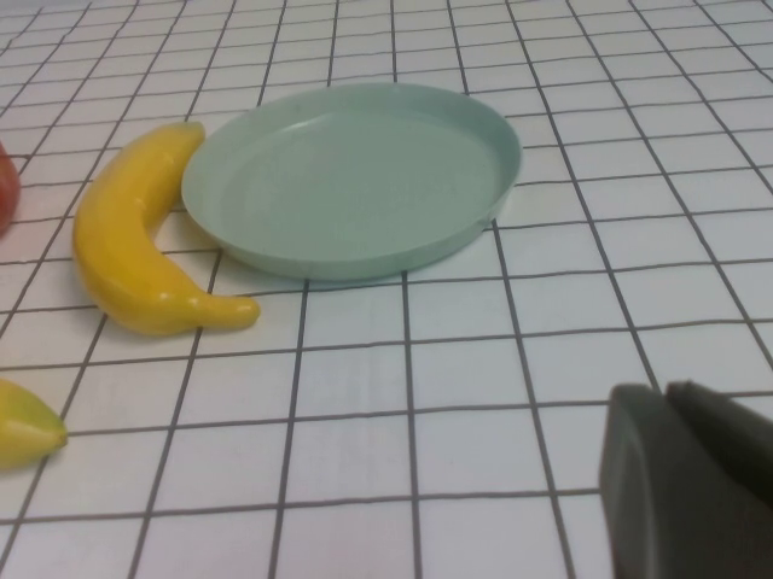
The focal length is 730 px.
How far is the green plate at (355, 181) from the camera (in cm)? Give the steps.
Physical size ≈ 18.4 cm
Opposite edges: (182, 194), (517, 170)
Apparent size = √((517 − 182)² + (194 − 170)²) = 336 px
Depth = focal length × physical size / apparent size = 730 × 18.4 / 336 = 40.0 cm
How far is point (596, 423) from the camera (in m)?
0.283
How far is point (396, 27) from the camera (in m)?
0.644
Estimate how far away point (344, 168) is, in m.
0.443
